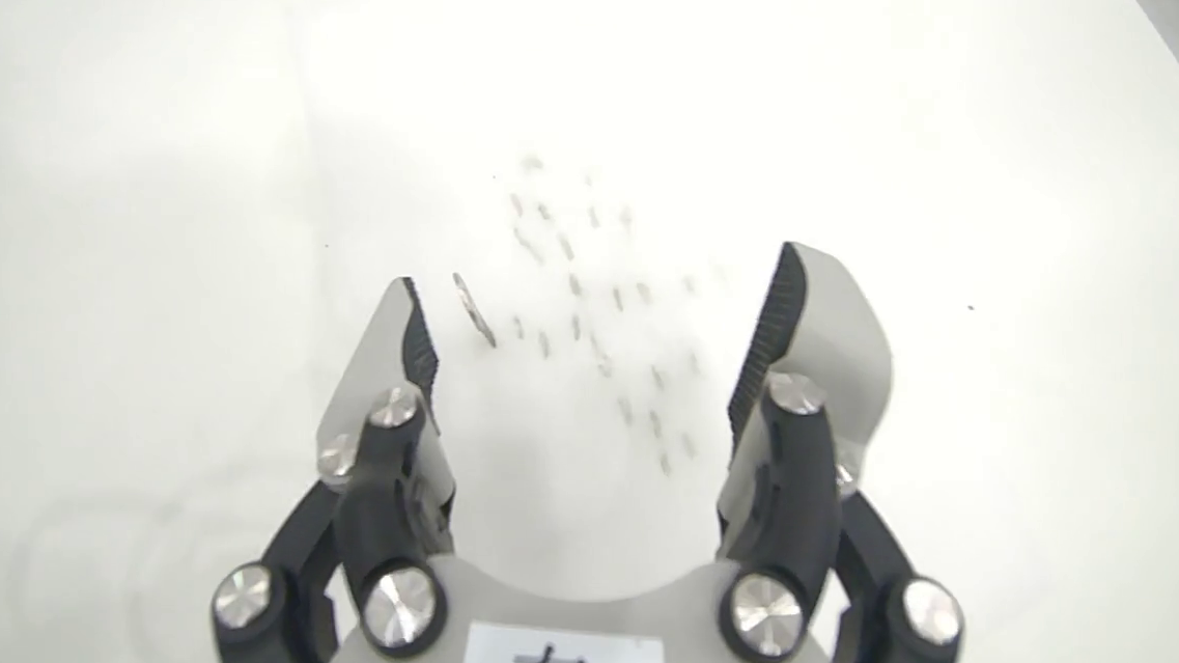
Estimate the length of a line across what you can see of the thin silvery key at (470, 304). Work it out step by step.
Real size ≈ 2.9 cm
Opposite edges: (453, 273), (493, 347)
Apparent size = √((493 - 453)² + (347 - 273)²) = 84 px
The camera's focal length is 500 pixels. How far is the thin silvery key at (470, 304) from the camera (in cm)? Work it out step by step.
Depth = focal length × real size / apparent size = 500 × 2.9 / 84 = 17.3 cm
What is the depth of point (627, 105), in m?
0.20
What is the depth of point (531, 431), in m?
0.16
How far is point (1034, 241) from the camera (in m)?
0.20
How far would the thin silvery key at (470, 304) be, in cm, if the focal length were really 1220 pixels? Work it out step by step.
Depth = focal length × real size / apparent size = 1220 × 2.9 / 84 = 42.1 cm
